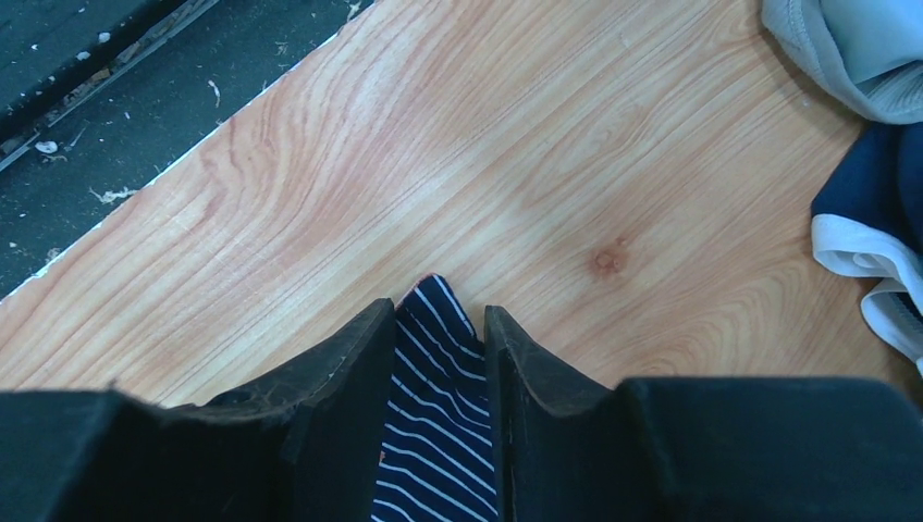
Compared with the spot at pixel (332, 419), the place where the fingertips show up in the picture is higher.
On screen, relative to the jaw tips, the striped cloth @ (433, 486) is lower.
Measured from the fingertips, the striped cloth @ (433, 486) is 0.061 m away.
